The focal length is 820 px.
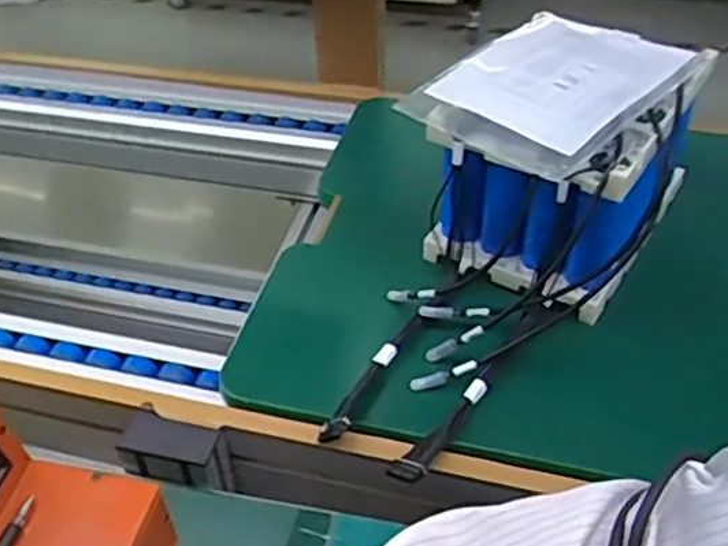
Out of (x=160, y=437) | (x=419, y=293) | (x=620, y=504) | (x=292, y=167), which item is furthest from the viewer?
(x=292, y=167)

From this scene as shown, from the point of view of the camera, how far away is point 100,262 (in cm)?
140.8

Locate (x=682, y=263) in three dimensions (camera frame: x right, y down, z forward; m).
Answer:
(0.343, -0.010, 0.896)

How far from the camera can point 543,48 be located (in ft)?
2.56

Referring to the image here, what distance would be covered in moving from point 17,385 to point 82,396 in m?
0.07

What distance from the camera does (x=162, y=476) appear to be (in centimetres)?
67.4

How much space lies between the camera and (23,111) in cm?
113.9

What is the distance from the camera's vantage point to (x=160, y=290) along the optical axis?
4.518 ft

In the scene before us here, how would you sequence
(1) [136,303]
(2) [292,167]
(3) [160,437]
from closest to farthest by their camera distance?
(3) [160,437] < (2) [292,167] < (1) [136,303]

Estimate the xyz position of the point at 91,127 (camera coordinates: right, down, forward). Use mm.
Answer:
(-378, -201, 1133)

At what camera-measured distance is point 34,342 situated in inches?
30.95

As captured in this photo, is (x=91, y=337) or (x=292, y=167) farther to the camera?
(x=292, y=167)

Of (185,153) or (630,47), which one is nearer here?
(630,47)

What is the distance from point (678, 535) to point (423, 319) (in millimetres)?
438

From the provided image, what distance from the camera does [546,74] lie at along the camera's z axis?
0.74 m

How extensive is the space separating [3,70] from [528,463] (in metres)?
0.94

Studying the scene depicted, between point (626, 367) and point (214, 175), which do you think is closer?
point (626, 367)

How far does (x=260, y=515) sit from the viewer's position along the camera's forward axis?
65.0cm

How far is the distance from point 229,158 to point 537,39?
1.484 feet

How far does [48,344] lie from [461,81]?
0.46m

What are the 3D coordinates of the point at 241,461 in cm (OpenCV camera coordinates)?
(-10.7, 16.6, 71.5)

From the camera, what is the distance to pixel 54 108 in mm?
1133

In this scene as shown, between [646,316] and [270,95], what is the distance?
0.56 meters
